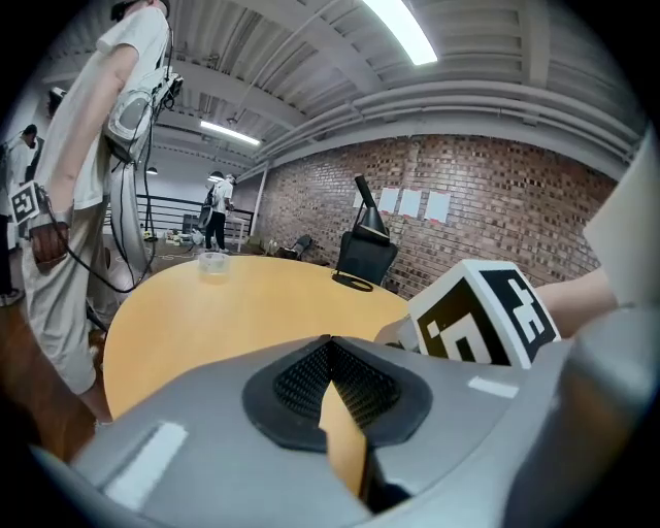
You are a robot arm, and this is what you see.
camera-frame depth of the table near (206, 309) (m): 0.3
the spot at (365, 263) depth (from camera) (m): 1.4
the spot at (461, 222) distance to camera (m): 1.2
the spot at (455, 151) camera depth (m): 1.1
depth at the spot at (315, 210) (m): 2.6
